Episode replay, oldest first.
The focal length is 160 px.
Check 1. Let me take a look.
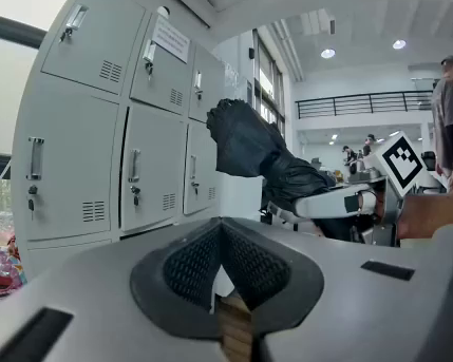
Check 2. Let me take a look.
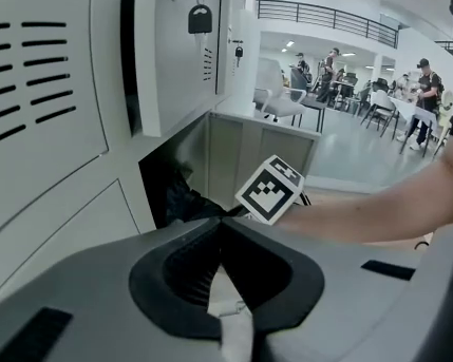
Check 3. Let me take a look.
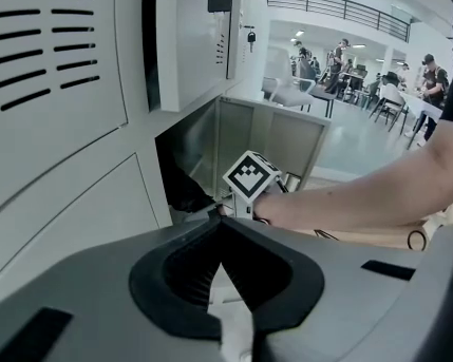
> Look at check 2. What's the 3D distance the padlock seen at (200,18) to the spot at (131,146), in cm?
14.0cm
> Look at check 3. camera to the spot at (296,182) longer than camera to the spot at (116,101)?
yes
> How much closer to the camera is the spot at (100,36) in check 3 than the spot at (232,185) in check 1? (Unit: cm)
101.0cm
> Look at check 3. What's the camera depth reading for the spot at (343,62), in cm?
286.8cm
